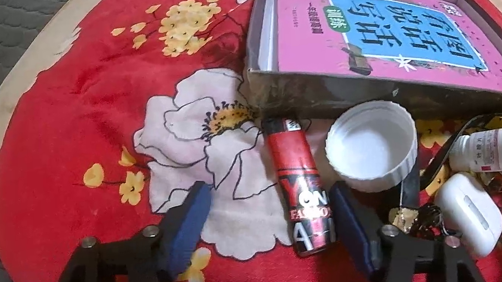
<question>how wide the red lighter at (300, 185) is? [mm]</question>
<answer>21 mm.</answer>
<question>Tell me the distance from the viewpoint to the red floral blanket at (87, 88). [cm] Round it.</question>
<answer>16 cm.</answer>
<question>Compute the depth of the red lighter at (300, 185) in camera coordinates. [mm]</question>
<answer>113 mm.</answer>
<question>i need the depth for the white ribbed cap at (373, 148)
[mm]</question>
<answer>111 mm.</answer>
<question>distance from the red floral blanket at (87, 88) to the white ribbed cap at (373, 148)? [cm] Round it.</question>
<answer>23 cm.</answer>
